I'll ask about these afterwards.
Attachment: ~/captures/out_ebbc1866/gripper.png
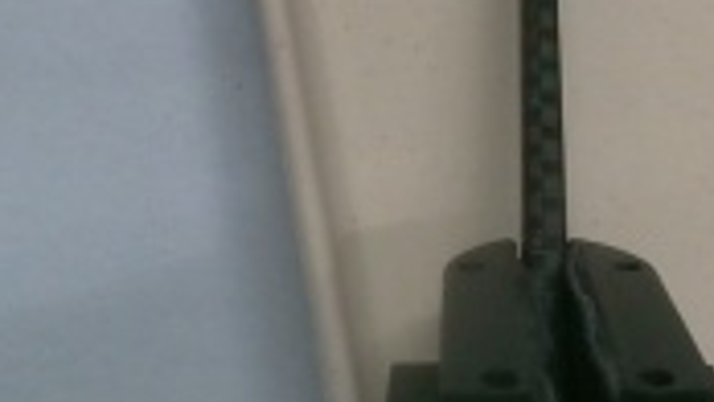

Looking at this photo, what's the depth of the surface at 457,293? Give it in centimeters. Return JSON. {"estimate_cm": 9.4}
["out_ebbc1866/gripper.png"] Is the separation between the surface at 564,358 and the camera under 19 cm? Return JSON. {"estimate": true}
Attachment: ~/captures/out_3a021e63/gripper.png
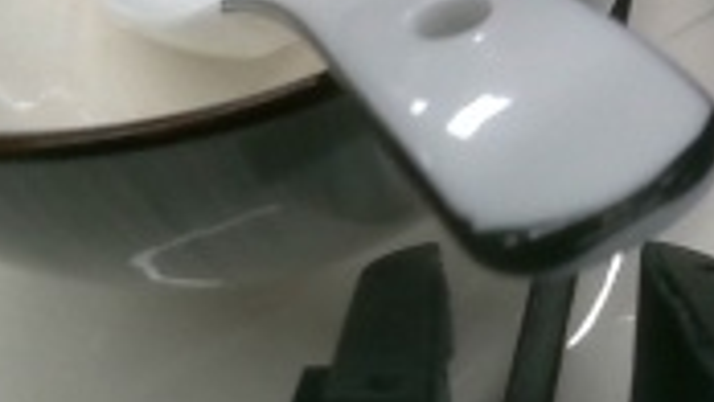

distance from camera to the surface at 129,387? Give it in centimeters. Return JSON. {"estimate_cm": 13.6}
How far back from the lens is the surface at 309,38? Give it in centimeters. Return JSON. {"estimate_cm": 7.2}
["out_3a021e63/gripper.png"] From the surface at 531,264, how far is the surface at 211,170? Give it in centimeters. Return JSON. {"estimate_cm": 3.8}
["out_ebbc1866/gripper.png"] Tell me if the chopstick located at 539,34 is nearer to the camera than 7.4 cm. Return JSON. {"estimate": false}
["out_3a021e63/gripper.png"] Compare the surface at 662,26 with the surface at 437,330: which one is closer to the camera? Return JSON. {"estimate": "surface at 437,330"}
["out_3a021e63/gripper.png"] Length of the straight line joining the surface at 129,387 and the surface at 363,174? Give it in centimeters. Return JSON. {"estimate_cm": 6.9}
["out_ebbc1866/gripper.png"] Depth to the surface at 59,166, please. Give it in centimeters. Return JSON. {"estimate_cm": 11.6}
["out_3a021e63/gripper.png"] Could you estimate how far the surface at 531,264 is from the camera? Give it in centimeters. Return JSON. {"estimate_cm": 4.9}
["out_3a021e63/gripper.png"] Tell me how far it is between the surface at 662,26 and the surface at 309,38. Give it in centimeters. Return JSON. {"estimate_cm": 10.3}
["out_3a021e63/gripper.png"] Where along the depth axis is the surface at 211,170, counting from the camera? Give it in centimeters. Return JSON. {"estimate_cm": 7.9}
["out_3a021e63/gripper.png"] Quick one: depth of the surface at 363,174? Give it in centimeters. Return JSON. {"estimate_cm": 8.5}
